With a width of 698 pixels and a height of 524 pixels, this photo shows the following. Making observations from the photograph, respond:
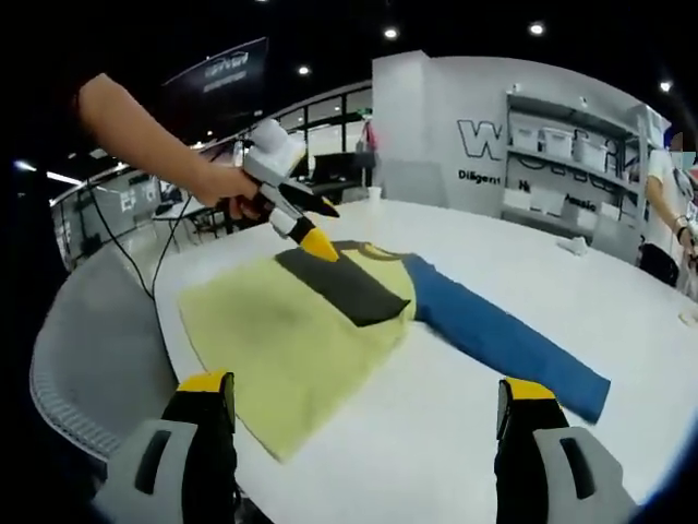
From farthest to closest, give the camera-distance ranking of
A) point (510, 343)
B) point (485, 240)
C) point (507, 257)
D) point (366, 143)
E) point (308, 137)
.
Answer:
point (308, 137) > point (366, 143) > point (485, 240) > point (507, 257) > point (510, 343)

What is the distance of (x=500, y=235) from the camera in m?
0.70

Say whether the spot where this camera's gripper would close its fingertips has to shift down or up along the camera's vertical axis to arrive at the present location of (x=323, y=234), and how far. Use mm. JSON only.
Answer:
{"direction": "up", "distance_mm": 104}

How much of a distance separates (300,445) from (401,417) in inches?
3.60

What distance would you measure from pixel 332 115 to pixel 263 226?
3.92m

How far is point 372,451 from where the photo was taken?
0.475ft

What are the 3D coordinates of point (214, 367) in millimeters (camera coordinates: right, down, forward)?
(-172, 109, 213)

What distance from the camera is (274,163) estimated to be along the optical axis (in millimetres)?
248

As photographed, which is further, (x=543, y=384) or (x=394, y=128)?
(x=394, y=128)

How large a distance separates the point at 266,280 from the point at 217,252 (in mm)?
280

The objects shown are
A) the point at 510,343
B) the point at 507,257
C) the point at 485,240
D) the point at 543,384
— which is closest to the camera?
the point at 543,384

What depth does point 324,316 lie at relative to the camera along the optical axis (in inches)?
12.32

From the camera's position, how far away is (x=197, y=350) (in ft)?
0.76

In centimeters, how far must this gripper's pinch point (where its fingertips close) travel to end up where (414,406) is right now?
9.5

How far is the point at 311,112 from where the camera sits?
148.38 inches

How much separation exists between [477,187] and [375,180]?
4.149 feet

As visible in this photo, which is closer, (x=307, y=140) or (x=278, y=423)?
(x=278, y=423)

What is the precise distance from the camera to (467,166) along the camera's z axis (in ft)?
7.49

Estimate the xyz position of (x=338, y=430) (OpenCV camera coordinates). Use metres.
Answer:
(-0.020, 0.133, 0.163)

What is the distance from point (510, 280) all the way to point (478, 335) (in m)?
0.22

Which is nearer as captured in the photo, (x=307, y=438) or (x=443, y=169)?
(x=307, y=438)

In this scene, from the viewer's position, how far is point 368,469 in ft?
0.42

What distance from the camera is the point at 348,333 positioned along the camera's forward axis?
0.915 ft

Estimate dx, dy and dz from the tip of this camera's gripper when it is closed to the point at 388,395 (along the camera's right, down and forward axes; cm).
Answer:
(1.4, 6.1, 7.0)

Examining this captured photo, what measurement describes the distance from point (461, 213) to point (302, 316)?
950 mm

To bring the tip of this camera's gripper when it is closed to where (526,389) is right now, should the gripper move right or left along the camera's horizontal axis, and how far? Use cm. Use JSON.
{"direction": "right", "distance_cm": 6.3}

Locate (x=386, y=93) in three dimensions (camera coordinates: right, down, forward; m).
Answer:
(0.307, -2.256, 2.232)
